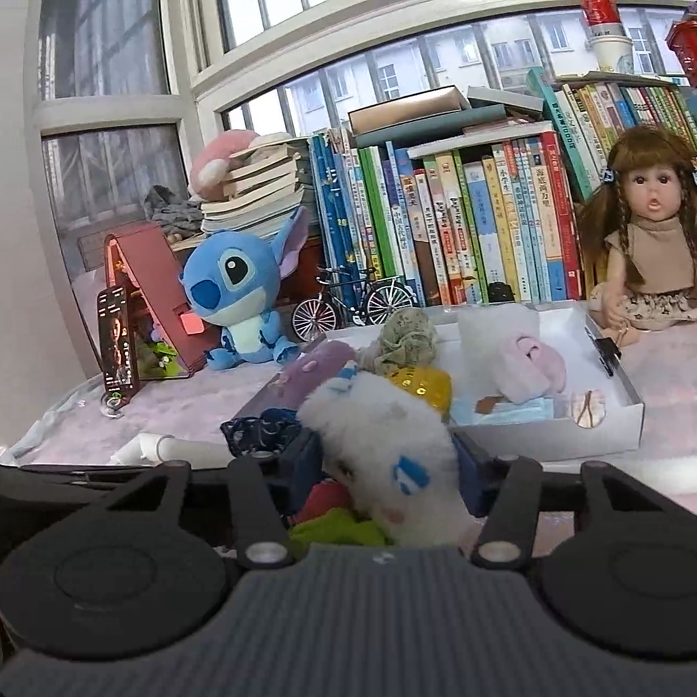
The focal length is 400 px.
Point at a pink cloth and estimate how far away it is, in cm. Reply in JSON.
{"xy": [527, 369], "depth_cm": 26.3}
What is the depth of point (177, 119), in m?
0.75
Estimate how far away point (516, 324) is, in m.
0.33
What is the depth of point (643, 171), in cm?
32.2
